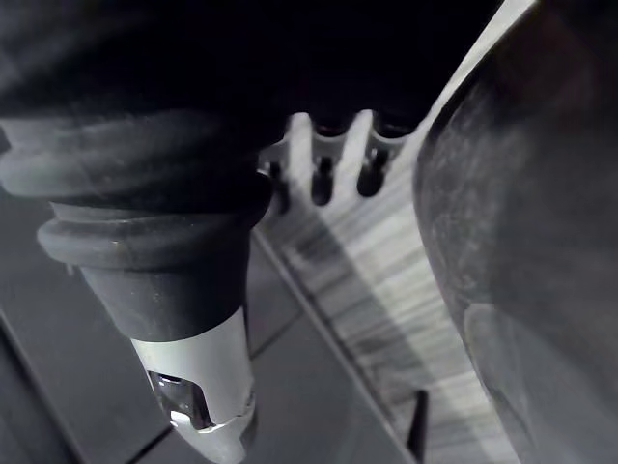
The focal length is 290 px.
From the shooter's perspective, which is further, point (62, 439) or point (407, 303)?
point (407, 303)

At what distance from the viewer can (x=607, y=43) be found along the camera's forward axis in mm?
123

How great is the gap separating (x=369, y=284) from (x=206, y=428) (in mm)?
636

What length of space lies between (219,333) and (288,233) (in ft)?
2.251

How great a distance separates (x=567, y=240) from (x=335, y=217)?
1.762ft

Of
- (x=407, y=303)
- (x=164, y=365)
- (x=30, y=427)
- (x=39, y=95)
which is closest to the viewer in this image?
(x=39, y=95)

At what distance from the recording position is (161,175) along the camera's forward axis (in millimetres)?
47

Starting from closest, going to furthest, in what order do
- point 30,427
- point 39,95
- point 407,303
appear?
point 39,95 < point 30,427 < point 407,303

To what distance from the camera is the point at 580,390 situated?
0.470 ft

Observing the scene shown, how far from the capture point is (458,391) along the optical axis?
644 mm

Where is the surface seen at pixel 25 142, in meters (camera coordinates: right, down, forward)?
(-0.038, -0.014, 0.040)

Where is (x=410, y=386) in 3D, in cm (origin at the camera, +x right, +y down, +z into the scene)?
(25.7, 33.5, 69.3)

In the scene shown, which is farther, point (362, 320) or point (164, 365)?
point (362, 320)

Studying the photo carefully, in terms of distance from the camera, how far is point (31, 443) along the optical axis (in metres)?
0.204

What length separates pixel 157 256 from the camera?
52mm

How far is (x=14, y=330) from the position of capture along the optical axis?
0.757 ft

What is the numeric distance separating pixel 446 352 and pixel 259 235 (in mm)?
474

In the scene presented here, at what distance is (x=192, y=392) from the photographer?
6.7 centimetres

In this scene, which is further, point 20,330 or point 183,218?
point 20,330

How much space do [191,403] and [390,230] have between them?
23.71 inches

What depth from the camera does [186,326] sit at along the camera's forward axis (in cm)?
6.2

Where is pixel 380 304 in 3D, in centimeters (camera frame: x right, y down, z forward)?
(18.2, 13.9, 67.8)

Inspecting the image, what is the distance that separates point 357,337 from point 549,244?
2.030 ft
